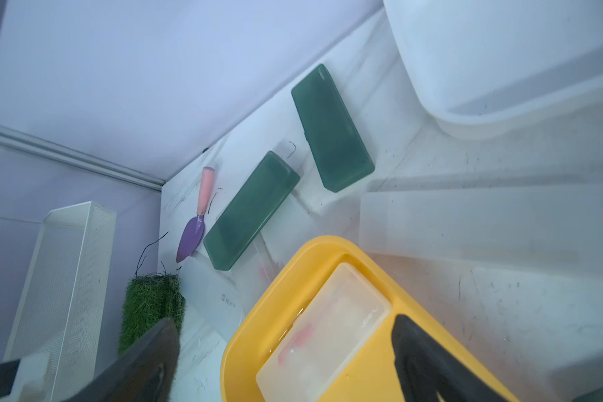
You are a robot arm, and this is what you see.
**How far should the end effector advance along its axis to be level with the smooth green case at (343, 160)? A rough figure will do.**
24 cm or so.

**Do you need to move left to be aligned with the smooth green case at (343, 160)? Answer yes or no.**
No

